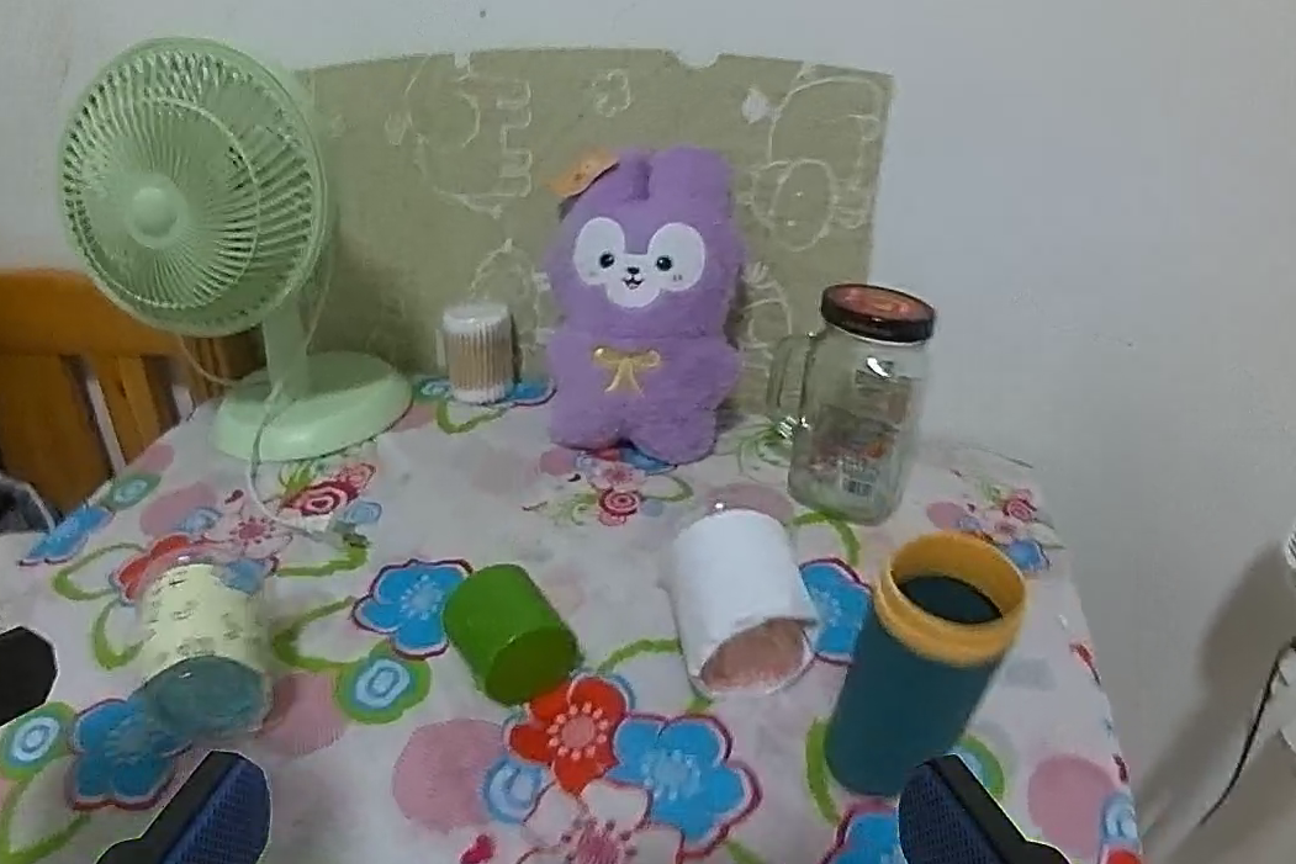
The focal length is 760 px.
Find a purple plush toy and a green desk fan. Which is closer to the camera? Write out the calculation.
Purple plush toy: at (646, 256), depth ≈ 47.8 cm
Green desk fan: at (194, 184), depth ≈ 37.9 cm
Comparison: 37.9 < 47.8
Answer: green desk fan
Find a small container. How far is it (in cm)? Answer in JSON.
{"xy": [941, 668], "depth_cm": 24.5}
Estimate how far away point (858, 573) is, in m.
0.429
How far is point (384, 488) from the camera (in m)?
0.505
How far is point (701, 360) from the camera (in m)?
0.493
